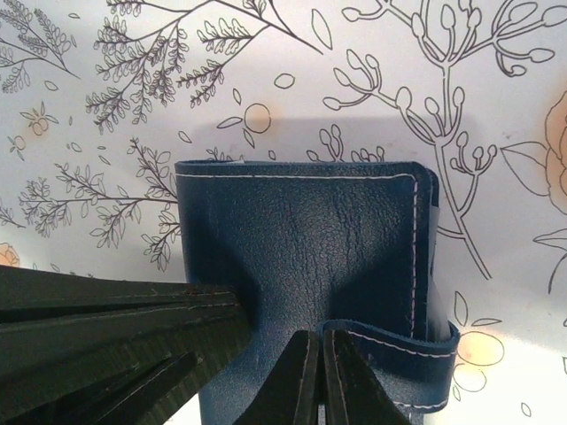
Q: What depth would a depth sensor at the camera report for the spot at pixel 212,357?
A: 0.105 metres or so.
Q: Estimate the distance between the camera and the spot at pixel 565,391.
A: Close to 0.095 metres.
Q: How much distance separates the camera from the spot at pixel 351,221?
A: Estimated at 0.091 metres.
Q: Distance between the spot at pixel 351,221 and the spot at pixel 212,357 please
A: Best guess: 0.053 metres.
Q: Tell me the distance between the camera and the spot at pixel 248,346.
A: 0.117 metres from the camera.
